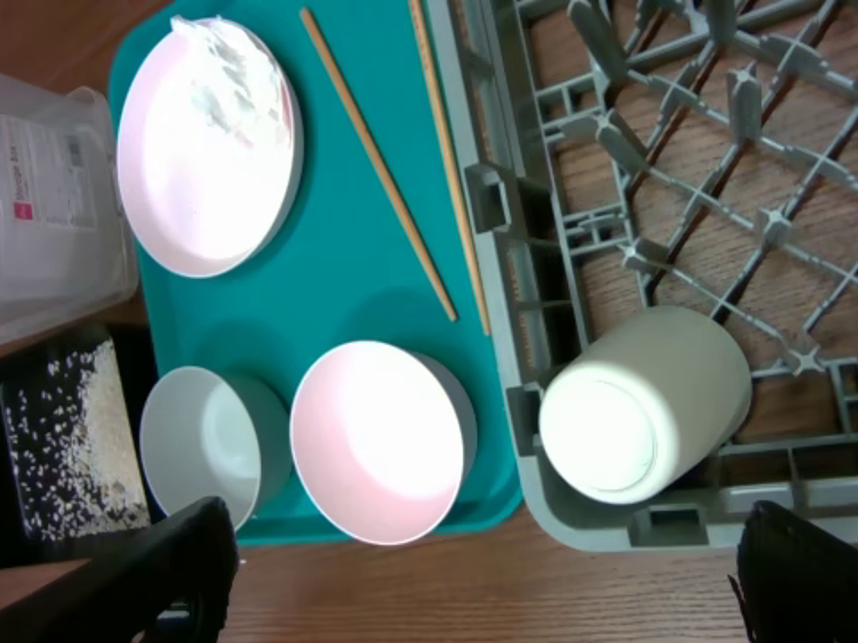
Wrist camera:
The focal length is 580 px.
Operator: need to line the fingers up with the chopstick at x=415, y=238, which way, left or right?
Robot: Left
Operator: need to line the fingers up with the white cup at x=646, y=402, which way, left or right?
Robot: Right
Operator: gripper pushed 220 mm where it points... still short of the white cup at x=646, y=402? Reply YES or NO.
Robot: NO
Operator: Would moving the gripper 200 mm in its pointing direction leave it still before the chopstick at x=415, y=238? Reply YES or NO.
Robot: YES
